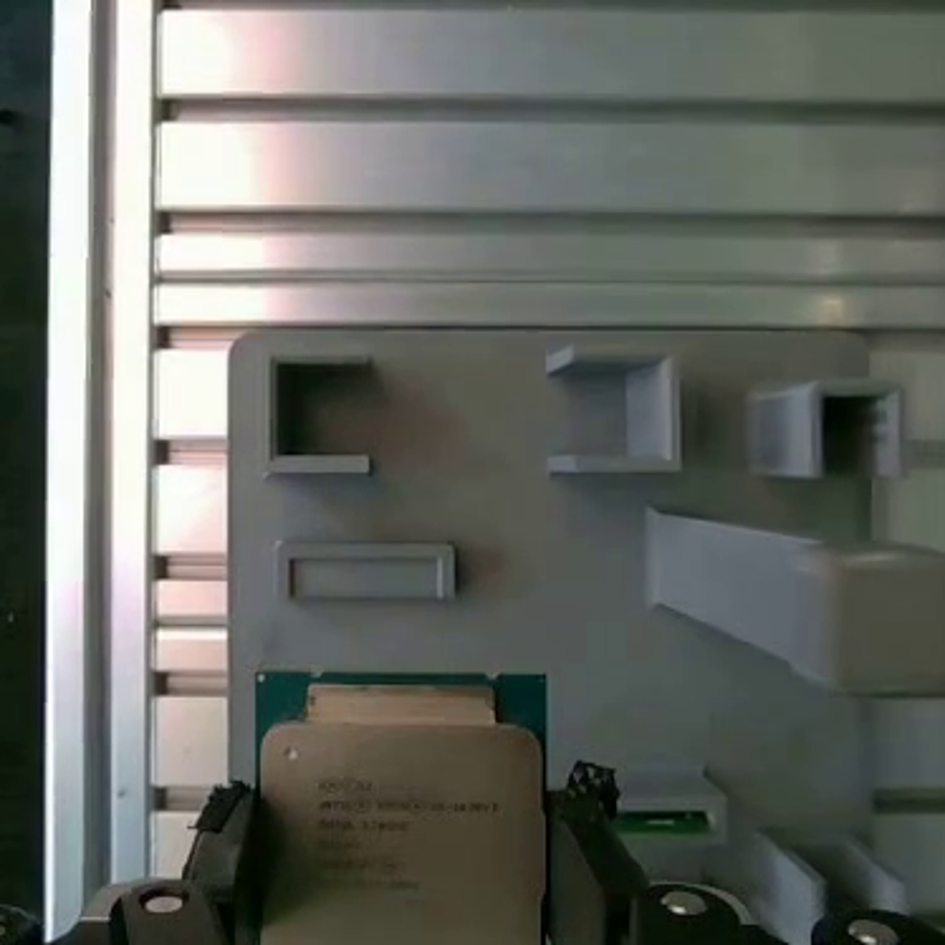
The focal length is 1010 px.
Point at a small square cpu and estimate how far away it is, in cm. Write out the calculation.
Location: (403, 784)
Edge pixels: (271, 842), (544, 842)
Span in the image = 544 - 271 = 273 px
Actual span ~ 4.1 cm
Distance from the camera = focal length * actual span / span in the image = 1010 * 4.1 / 273 = 15.2 cm
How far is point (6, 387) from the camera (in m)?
1.185
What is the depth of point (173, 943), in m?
0.102
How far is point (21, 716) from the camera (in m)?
1.171
